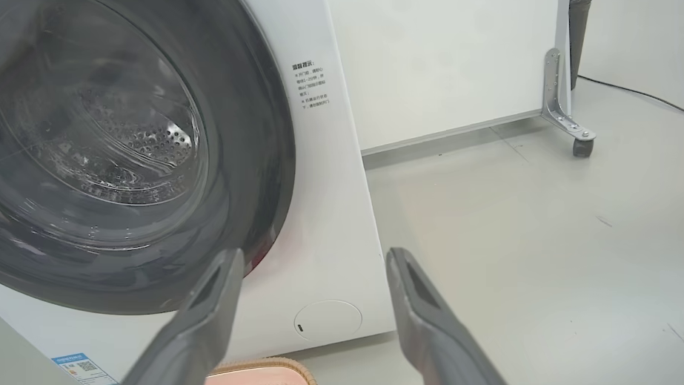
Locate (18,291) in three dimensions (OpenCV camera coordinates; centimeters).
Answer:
(-42.7, 12.6, 44.0)

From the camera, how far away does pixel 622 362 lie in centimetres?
47.4

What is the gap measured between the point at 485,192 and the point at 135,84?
765mm

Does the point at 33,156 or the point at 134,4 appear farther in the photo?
the point at 33,156

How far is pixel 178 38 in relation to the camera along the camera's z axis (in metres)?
0.340

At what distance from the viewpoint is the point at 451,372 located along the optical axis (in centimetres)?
6.9

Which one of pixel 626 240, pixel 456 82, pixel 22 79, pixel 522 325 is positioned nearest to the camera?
pixel 22 79

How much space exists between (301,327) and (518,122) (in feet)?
3.147

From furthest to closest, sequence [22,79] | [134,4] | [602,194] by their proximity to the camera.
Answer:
[602,194] → [22,79] → [134,4]

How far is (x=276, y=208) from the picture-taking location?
1.366ft

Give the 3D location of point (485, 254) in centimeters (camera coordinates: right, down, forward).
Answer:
(28.4, 12.1, 71.8)

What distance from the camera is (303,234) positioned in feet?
1.531

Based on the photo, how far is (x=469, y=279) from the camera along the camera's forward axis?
2.204ft

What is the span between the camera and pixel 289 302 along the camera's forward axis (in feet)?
1.723

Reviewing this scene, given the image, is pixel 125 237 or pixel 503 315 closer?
pixel 125 237

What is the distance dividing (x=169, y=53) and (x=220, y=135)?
0.276 feet

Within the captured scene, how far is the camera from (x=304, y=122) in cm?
39.5

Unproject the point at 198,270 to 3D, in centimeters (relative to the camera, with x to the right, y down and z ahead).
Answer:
(-18.0, 9.6, 44.1)

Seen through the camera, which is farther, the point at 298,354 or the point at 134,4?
the point at 298,354

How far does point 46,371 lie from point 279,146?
82.5 centimetres

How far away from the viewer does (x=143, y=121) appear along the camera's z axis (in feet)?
1.400

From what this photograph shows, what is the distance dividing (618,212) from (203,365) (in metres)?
0.874

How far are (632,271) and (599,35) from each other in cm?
148.2
